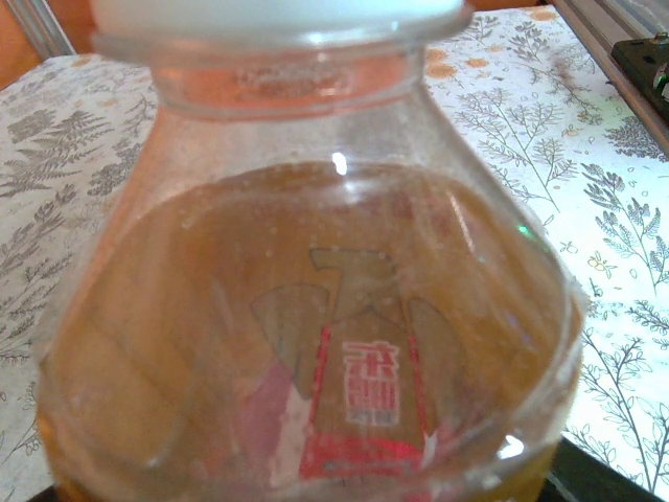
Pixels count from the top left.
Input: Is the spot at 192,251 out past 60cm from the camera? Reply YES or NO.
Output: NO
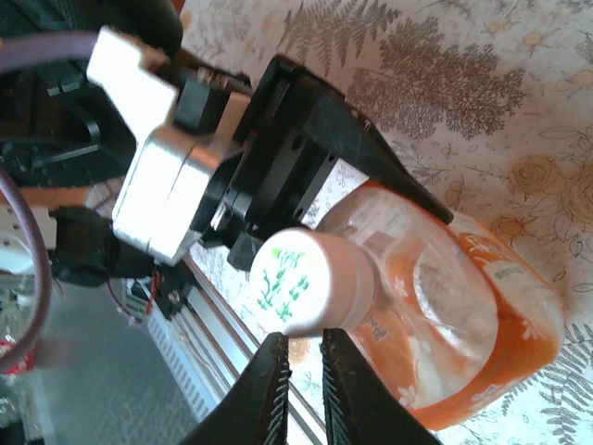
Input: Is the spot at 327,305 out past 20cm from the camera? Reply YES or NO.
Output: NO
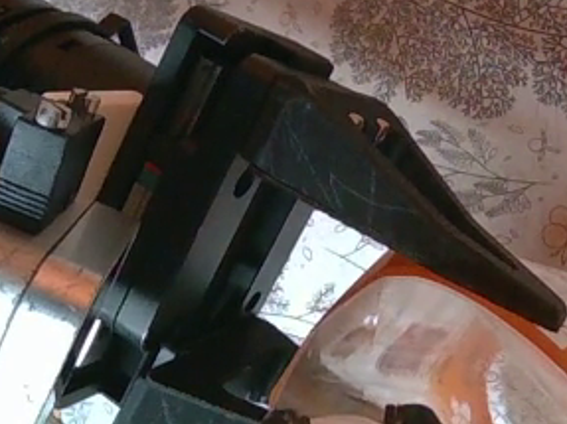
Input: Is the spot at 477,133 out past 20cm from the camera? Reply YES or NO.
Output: YES
